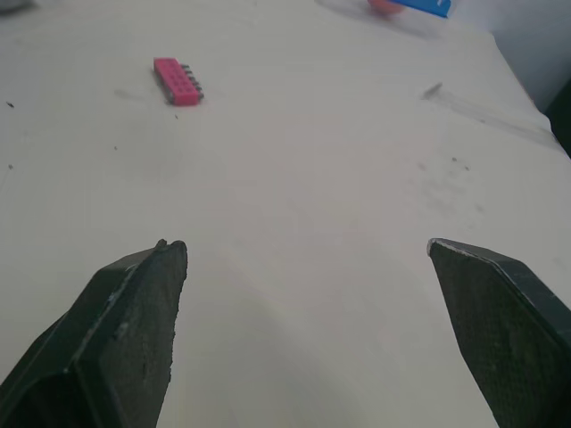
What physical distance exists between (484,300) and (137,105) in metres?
0.207

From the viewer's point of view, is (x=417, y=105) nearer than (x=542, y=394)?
No

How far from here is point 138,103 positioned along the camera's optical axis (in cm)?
21.1

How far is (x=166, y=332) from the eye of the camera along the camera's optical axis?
8.2 cm

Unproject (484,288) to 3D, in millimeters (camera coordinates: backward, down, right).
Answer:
(-75, 16, 42)

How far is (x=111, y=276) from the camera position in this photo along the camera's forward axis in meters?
0.068

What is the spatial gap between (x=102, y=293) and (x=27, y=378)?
16mm

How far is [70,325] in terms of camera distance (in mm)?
58

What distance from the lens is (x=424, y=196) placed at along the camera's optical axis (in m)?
0.222

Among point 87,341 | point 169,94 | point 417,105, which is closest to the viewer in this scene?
point 87,341

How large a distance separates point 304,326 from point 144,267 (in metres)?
0.080

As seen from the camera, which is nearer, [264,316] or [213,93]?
[264,316]

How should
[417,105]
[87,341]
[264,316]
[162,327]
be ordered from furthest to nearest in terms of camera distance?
[417,105] > [264,316] > [162,327] > [87,341]

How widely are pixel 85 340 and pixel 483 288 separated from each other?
7.7 cm

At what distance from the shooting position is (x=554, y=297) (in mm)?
63

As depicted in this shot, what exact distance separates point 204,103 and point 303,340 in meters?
0.164

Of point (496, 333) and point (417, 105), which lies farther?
point (417, 105)

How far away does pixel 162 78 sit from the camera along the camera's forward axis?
0.229 meters

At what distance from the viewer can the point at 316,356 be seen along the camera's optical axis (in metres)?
0.128

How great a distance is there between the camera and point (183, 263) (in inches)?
3.90

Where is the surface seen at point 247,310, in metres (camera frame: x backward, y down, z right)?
(-0.133, 0.037, -0.016)

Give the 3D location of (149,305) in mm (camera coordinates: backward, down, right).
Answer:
(-72, 19, -29)

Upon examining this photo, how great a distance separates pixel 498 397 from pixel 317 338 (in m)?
0.072
